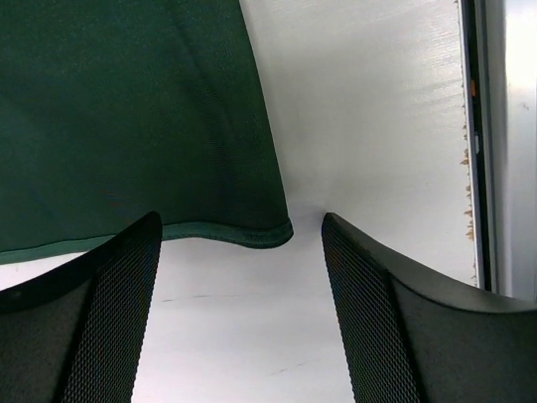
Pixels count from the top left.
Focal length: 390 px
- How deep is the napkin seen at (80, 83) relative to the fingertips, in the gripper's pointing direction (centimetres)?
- Roughly 3.2 cm
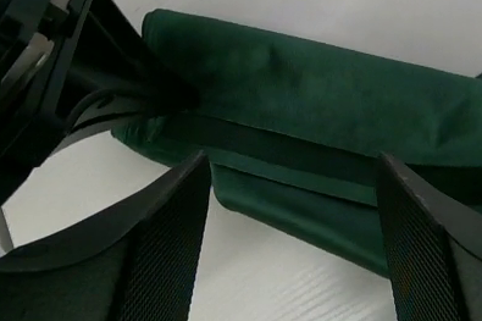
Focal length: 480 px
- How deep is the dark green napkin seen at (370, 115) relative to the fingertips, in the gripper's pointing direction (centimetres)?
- Roughly 6.5 cm
